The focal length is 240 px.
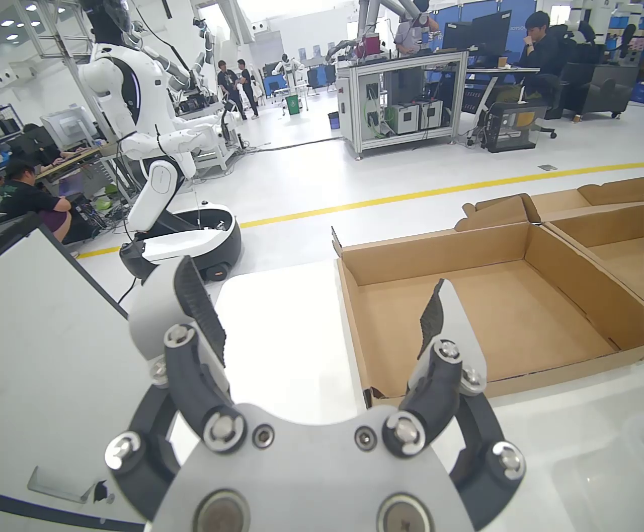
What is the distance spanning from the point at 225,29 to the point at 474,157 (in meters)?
5.14

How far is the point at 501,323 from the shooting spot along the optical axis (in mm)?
314

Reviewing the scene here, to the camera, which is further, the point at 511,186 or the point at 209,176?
the point at 209,176

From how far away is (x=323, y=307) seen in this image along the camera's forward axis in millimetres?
409

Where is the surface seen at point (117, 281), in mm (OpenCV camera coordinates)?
(-1558, 99, 1848)

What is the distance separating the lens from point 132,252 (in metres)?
1.39

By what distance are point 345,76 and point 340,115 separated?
0.59 m

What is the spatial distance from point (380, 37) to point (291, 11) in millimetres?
3389

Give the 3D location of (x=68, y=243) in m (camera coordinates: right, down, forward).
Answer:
(-2.687, -0.287, 2.472)

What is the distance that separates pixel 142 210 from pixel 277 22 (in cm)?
536.7

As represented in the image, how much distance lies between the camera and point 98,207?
280.8 centimetres

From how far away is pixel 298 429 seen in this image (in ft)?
0.20

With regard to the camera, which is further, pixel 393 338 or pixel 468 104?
pixel 468 104

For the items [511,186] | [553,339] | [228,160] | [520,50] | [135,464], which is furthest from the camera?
[228,160]

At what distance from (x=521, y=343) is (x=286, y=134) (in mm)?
4782

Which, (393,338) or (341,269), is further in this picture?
(341,269)

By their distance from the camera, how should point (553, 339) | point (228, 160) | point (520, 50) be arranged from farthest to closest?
point (228, 160) > point (520, 50) > point (553, 339)

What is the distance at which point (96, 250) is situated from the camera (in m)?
2.30

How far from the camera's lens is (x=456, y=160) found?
236.9 cm

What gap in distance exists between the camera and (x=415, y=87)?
9.380 ft

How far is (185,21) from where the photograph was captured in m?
3.74

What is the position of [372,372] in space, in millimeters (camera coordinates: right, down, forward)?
(61, 107, 249)

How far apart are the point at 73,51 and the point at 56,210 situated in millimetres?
2621
